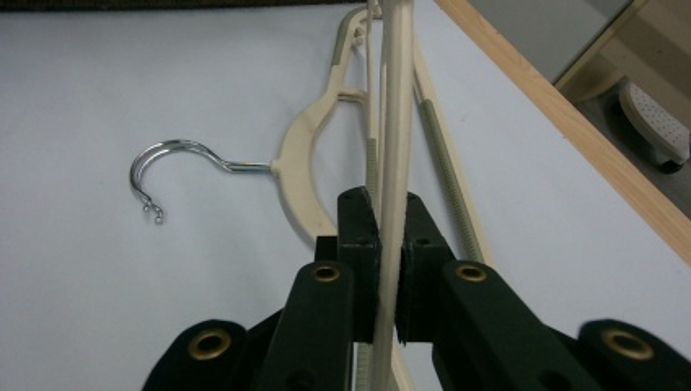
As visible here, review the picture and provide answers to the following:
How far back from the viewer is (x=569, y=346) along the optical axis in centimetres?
6.1

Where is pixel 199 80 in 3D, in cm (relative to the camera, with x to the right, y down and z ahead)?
(-10.3, -8.1, 25.0)

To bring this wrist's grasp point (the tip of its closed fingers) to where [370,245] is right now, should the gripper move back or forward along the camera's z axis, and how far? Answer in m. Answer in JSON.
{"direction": "back", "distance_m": 0.033}

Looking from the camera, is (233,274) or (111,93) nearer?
(233,274)

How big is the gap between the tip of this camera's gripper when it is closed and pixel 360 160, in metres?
0.139

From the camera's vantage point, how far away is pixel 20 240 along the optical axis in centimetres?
16.6

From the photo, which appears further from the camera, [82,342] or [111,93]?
[111,93]

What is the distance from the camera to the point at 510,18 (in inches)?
51.17

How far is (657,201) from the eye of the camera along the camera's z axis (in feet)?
1.128

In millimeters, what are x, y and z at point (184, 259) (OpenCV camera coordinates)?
(-82, 33, 180)

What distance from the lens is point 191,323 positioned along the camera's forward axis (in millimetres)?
166

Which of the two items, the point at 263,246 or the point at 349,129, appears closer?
the point at 263,246

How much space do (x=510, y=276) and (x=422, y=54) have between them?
8.71 inches

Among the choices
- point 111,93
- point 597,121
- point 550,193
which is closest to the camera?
point 111,93

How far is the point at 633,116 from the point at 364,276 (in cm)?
185.3

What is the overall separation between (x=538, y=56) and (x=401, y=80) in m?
1.475

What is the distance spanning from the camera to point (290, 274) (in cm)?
19.1

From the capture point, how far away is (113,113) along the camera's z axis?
217 mm

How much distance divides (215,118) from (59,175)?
0.300 ft

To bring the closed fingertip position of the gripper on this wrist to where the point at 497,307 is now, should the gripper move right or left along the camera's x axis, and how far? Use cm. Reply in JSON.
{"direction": "right", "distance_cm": 1.8}

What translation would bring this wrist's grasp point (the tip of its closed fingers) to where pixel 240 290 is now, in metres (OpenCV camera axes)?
(-0.062, 0.042, 0.067)

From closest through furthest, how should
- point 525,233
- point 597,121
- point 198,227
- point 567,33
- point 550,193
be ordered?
point 198,227 → point 525,233 → point 550,193 → point 567,33 → point 597,121

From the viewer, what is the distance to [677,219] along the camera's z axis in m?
0.335

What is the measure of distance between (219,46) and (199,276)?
0.185 m

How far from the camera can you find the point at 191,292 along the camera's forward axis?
0.173 metres

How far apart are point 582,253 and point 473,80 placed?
18.0 cm

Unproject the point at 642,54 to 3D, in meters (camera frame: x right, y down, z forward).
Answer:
(0.908, -0.429, 1.070)
